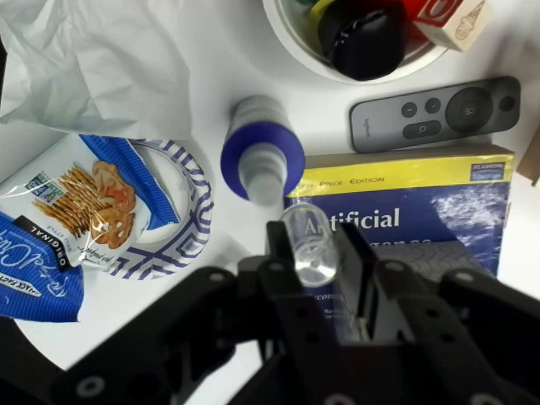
viewer distance to the blue-and-yellow textbook (inches) ... 13.5
approx. length of the grey remote control (inches) ... 5.5
the grey remote control width (inches) ... 1.8
estimated depth of the grey remote control (inches) ... 13.9
